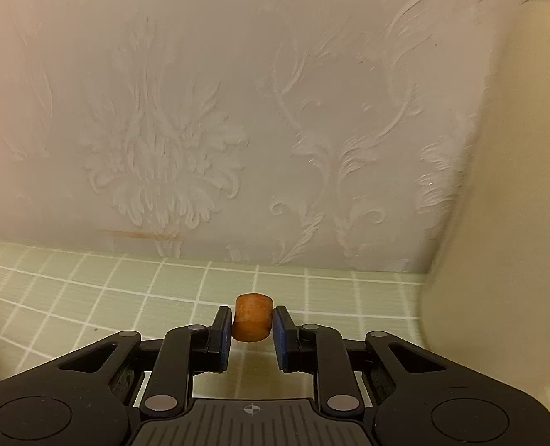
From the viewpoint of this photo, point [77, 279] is 8.5 inches away.
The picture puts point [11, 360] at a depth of 5.6 inches.
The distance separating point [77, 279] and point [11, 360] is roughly 3.6 inches.
